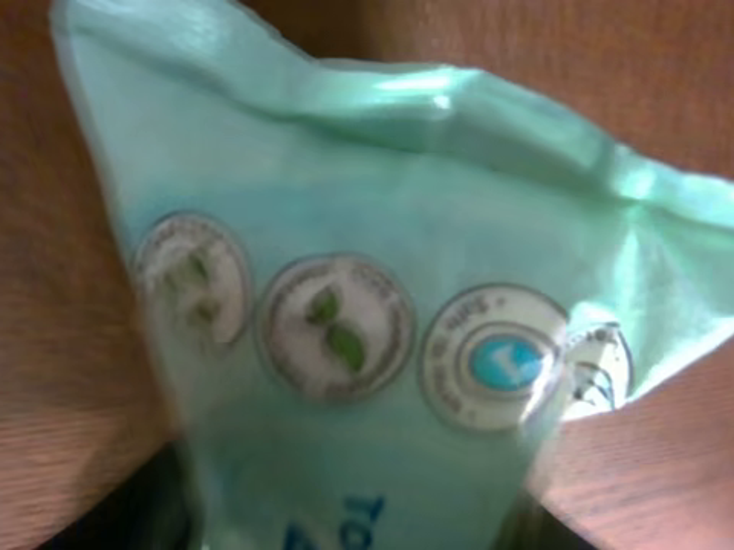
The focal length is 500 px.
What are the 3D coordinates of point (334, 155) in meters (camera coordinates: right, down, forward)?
(-0.005, -0.020, 0.081)

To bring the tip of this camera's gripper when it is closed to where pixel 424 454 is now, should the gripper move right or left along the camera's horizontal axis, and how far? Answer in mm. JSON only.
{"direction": "right", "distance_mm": 19}

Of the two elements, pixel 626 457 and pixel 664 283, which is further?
pixel 626 457

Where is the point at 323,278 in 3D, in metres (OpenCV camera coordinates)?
(-0.007, 0.001, 0.080)

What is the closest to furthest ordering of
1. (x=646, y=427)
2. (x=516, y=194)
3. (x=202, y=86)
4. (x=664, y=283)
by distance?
(x=202, y=86)
(x=516, y=194)
(x=664, y=283)
(x=646, y=427)

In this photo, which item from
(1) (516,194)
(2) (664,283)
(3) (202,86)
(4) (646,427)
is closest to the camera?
(3) (202,86)

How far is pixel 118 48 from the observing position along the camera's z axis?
6.6 centimetres

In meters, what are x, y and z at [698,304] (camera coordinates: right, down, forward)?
(0.080, 0.007, 0.129)

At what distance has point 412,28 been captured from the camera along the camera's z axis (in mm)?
84

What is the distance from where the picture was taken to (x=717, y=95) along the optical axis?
0.11m

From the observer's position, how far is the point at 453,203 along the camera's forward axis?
89 mm

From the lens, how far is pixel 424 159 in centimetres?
8.7

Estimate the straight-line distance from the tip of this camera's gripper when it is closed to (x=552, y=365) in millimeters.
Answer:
52

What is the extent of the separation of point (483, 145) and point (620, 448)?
0.12 meters

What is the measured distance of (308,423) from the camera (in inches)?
3.09

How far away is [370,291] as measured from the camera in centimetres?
8.2

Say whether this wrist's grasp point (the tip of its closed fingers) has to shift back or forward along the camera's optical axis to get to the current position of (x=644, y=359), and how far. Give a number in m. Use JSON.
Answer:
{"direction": "forward", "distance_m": 0.036}

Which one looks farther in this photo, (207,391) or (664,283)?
(664,283)

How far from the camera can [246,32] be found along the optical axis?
0.236ft

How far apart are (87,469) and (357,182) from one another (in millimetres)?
81

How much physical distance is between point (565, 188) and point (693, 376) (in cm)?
9.5

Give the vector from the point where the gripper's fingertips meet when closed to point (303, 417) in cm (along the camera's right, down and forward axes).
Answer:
(0.0, -1.2, -1.6)

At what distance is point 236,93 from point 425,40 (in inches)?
1.37

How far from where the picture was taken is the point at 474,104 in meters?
0.09

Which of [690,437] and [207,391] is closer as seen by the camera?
[207,391]

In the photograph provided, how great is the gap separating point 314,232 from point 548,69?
0.06 m

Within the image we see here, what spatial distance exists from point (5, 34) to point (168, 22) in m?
0.02
